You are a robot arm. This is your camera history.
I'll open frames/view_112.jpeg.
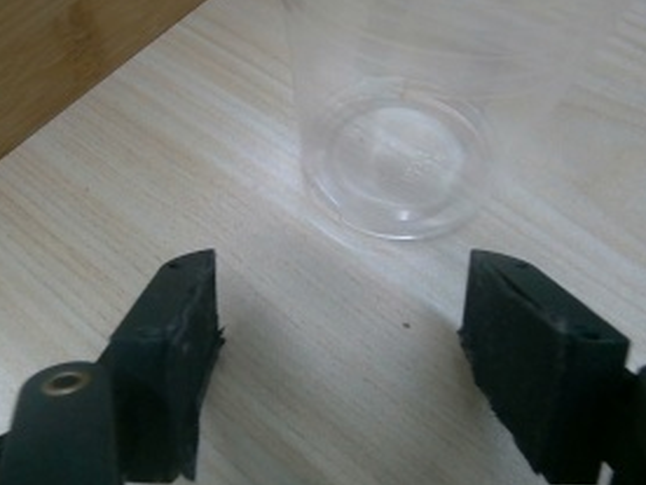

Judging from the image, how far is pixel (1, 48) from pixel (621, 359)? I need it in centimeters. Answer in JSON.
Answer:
{"value_cm": 13.7}
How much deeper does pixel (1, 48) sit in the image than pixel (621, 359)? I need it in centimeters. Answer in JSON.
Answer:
{"value_cm": 4.8}
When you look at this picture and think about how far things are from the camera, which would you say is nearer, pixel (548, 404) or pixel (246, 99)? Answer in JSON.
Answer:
{"value": "pixel (548, 404)"}
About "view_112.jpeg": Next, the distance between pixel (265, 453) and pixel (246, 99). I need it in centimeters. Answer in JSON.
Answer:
{"value_cm": 9.3}
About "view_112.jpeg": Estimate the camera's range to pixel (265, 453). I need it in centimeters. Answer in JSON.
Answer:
{"value_cm": 9.9}
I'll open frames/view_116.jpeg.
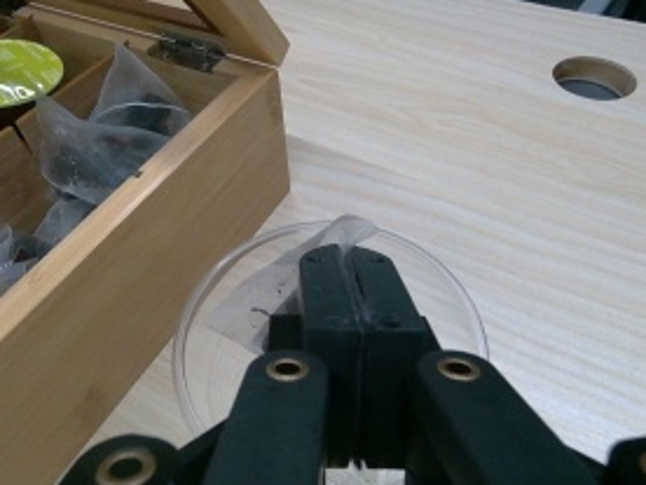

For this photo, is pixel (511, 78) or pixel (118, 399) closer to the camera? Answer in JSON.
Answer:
{"value": "pixel (118, 399)"}
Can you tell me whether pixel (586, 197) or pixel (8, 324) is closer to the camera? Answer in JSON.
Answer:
{"value": "pixel (8, 324)"}
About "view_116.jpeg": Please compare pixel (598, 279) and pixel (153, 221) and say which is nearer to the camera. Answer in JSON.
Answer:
{"value": "pixel (153, 221)"}
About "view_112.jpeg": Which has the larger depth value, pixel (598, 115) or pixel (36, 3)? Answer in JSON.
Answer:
{"value": "pixel (598, 115)"}
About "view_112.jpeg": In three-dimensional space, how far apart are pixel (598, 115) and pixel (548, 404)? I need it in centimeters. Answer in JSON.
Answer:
{"value_cm": 10.3}
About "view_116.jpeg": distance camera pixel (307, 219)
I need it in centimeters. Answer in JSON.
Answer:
{"value_cm": 26.8}
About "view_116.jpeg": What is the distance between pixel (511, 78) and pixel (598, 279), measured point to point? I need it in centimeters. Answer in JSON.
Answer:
{"value_cm": 16.4}
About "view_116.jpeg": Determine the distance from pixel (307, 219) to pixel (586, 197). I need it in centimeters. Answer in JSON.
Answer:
{"value_cm": 14.6}
